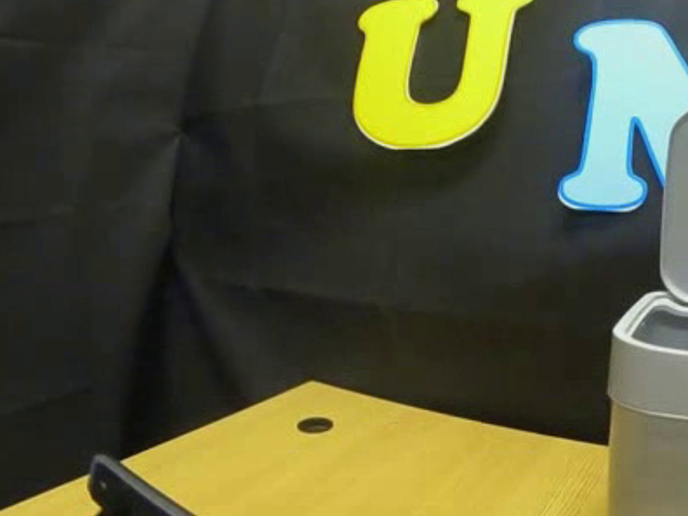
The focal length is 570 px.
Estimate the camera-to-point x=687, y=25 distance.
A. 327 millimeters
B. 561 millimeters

B. 561 millimeters

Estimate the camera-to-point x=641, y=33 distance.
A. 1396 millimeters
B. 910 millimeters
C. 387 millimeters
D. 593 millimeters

D. 593 millimeters

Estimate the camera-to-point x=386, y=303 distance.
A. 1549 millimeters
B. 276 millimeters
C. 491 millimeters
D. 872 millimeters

D. 872 millimeters

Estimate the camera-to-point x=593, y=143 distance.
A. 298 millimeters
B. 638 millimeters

B. 638 millimeters

